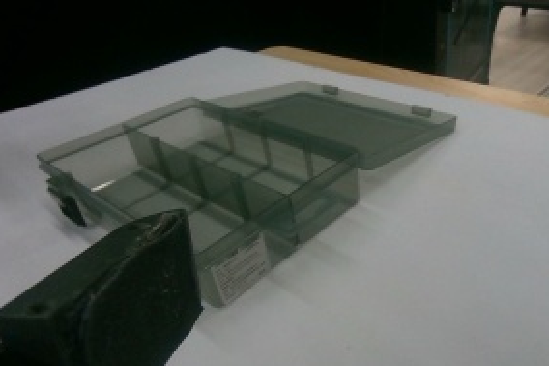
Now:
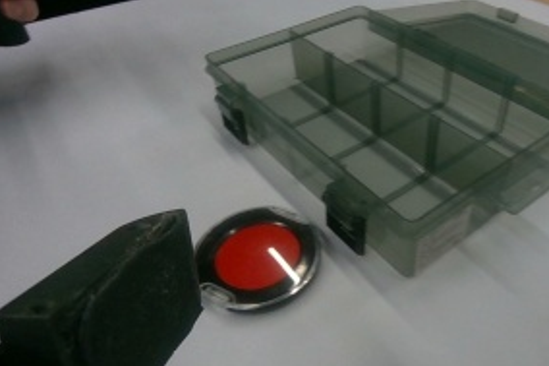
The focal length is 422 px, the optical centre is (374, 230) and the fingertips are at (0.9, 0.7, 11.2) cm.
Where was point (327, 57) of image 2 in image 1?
[154, 142]
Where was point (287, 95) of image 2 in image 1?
[129, 180]
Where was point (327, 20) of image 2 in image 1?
[160, 112]
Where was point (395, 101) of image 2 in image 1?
[209, 170]
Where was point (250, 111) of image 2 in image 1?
[79, 196]
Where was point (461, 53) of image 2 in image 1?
[267, 122]
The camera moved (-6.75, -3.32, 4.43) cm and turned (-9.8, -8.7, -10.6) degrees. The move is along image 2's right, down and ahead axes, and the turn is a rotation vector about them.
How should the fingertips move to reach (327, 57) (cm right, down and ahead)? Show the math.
In image 1: (154, 142)
Lens distortion: small
Without the rotation = (154, 142) rotated by (9.8, 8.7, 10.6) degrees = (246, 38)
Disparity in x = 246 − 327 = -81 px
Pixels from centre = 246 − 374 = -128 px
Depth = (focal length × move right − pixels from centre × move ahead) ÷ disparity = (422 × (-6.75) − (-128) × 4.43) ÷ (-81) = (-2848.5 − (-567.04)) ÷ (-81) = -2281.46 ÷ (-81) = 28.2 cm
Right of the camera = (x − centre x) × depth ÷ focal length = (327 − 374) × 28.2 ÷ 422 = -3.1 cm
Down from the camera = (y − centre y) × depth ÷ focal length = (57 − 230) × 28.2 ÷ 422 = -11.6 cm
From the fingertips = (right, down, depth) − fingertips = (-3.1, -11.6, 28.2) − (0.9, 0.7, 11.2) = (-4.0, -12.3, 17.0) cm
Would the fingertips close on that exact spot? no
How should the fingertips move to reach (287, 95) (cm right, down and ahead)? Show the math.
In image 1: (129, 180)
Lens distortion: small
Without the rotation = (129, 180) rotated by (9.8, 8.7, 10.6) degrees = (219, 73)
Disparity in x = 219 − 287 = -68 px
Pixels from centre = 219 − 374 = -155 px
Depth = (focal length × move right − pixels from centre × move ahead) ÷ disparity = (422 × (-6.75) − (-155) × 4.43) ÷ (-68) = (-2848.5 − (-686.65)) ÷ (-68) = -2161.85 ÷ (-68) = 31.8 cm
Right of the camera = (x − centre x) × depth ÷ focal length = (287 − 374) × 31.8 ÷ 422 = -6.6 cm
Down from the camera = (y − centre y) × depth ÷ focal length = (95 − 230) × 31.8 ÷ 422 = -10.2 cm
From the fingertips = (right, down, depth) − fingertips = (-6.6, -10.2, 31.8) − (0.9, 0.7, 11.2) = (-7.5, -10.9, 20.6) cm
Would the fingertips close on that exact spot? no
